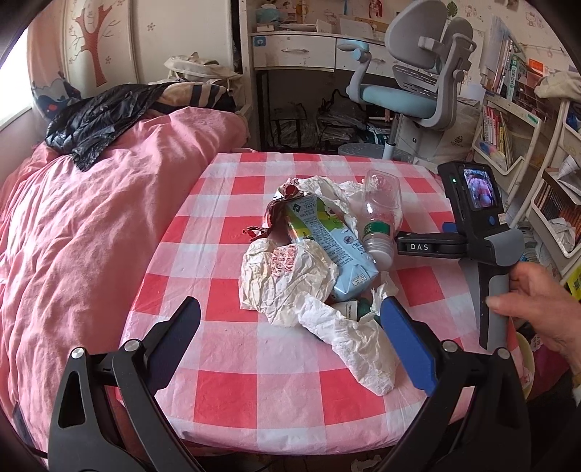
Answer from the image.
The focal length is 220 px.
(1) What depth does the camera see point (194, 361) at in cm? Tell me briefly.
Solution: Close to 17.6 cm.
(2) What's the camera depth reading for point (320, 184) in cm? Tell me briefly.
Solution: Roughly 26.1 cm.
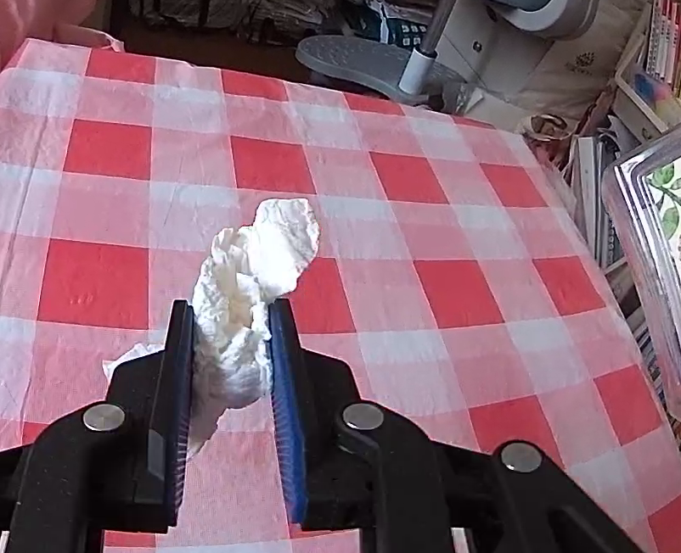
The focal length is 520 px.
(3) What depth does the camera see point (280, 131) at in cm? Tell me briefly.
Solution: Close to 38.2 cm.
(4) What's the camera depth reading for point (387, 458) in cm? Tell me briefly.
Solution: Roughly 7.7 cm.
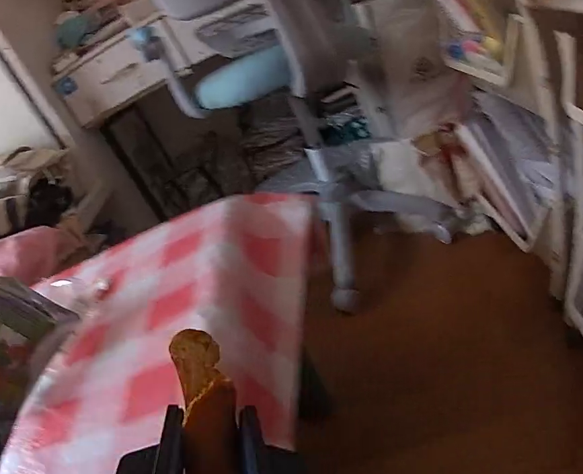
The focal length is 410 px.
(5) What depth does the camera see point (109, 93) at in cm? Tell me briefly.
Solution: Close to 115.7 cm.
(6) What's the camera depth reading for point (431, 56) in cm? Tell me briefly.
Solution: Roughly 78.7 cm.
